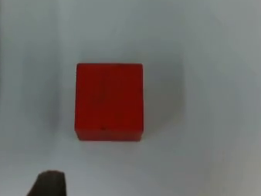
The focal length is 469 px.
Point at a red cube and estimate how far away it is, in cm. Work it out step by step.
Pixel: (109, 100)
Opposite edges: (75, 102), (143, 102)
Span in pixels = 143 - 75 = 68 px
Actual span ~ 4.8 cm
Distance = focal length * actual span / span in pixels = 469 * 4.8 / 68 = 33.1 cm
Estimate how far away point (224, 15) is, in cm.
40.3
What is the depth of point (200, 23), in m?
0.402
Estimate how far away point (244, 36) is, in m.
0.396
